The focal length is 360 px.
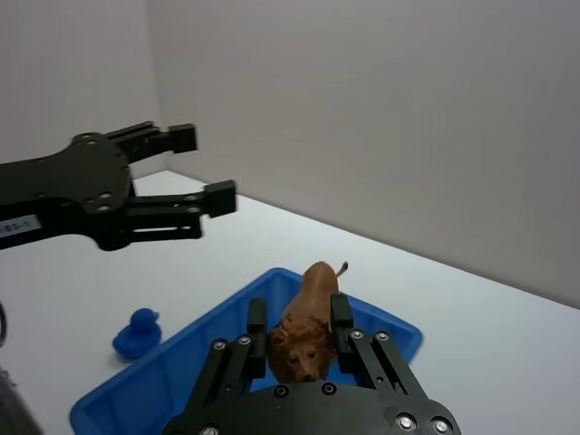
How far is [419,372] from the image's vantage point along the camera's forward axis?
378 mm

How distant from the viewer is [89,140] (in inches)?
8.55

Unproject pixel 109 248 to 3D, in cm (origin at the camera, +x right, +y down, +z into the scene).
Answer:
(-9.5, 1.6, 18.9)

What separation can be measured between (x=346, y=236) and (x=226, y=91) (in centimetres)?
38.1

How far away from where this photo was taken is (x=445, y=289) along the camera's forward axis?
0.50 m

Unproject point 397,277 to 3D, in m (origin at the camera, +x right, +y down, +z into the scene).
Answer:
(0.160, 0.088, 0.525)

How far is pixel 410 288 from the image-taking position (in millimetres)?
502

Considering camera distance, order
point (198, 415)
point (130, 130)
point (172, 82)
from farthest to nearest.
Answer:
point (172, 82) > point (130, 130) > point (198, 415)

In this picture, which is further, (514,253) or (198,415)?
(514,253)

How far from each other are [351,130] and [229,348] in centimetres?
50.1

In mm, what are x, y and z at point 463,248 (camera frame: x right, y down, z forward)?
(265, 47, 539)

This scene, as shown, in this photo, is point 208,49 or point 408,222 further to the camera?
point 208,49

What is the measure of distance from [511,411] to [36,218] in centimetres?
41.8

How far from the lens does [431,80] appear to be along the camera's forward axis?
48.1 cm

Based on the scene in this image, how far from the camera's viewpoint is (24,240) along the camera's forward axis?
182mm

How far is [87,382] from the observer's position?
1.196ft

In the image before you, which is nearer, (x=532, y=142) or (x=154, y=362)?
(x=154, y=362)

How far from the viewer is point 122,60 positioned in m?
0.75

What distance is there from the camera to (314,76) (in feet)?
1.94

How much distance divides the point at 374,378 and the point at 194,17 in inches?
30.20

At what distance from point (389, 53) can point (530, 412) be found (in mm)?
460

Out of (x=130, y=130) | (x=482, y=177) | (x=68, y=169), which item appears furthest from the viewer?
(x=482, y=177)

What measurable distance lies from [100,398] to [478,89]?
519 millimetres
